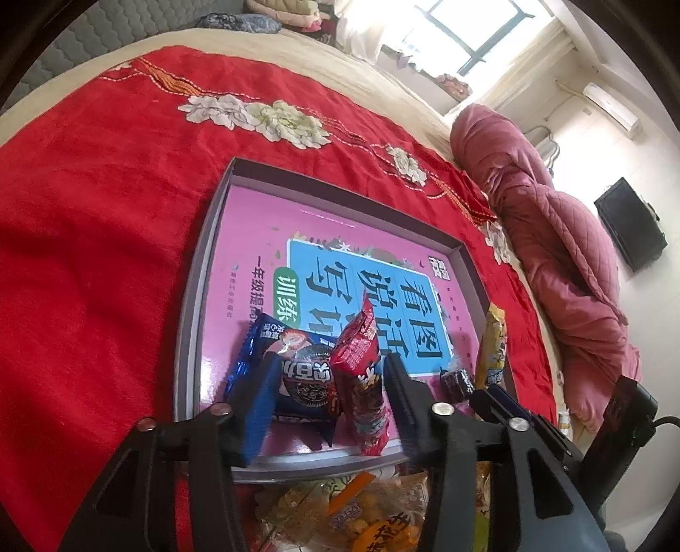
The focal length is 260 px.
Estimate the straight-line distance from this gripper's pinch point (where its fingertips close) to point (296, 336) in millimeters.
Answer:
27

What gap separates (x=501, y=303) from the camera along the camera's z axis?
368 millimetres

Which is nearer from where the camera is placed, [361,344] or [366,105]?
[361,344]

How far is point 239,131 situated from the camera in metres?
0.249

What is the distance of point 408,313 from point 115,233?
0.245 metres

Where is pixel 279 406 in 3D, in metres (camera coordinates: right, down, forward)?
(-0.027, 0.057, 0.119)

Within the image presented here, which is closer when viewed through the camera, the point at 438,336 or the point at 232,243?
the point at 232,243

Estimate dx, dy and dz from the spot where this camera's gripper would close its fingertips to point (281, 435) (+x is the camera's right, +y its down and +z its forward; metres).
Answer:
(-0.030, 0.047, 0.000)

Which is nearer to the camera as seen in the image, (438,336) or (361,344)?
(361,344)

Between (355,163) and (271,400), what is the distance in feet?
1.033

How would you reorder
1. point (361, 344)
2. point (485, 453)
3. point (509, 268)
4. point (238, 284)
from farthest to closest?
point (509, 268)
point (238, 284)
point (361, 344)
point (485, 453)

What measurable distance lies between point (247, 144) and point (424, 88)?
289.9cm

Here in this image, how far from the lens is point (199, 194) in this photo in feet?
0.600

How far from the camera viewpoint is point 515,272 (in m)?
0.487

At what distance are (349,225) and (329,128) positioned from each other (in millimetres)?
204

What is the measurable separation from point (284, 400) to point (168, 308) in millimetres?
87

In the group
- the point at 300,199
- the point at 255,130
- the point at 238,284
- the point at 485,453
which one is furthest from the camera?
the point at 255,130

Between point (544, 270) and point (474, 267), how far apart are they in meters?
0.448

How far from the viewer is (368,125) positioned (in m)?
0.432

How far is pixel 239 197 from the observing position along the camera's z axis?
0.671ft

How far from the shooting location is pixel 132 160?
0.498ft

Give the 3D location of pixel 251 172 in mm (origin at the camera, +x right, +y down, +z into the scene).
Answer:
(-72, -103, 205)

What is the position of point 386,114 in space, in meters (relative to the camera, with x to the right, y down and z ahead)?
(0.142, -0.479, 0.587)

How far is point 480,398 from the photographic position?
17.6 centimetres

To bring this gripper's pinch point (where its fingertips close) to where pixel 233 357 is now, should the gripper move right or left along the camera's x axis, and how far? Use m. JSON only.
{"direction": "left", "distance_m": 0.059}

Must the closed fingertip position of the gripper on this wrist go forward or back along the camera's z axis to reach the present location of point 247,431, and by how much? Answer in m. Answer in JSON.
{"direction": "back", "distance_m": 0.063}

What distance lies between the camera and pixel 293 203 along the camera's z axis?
0.235 m
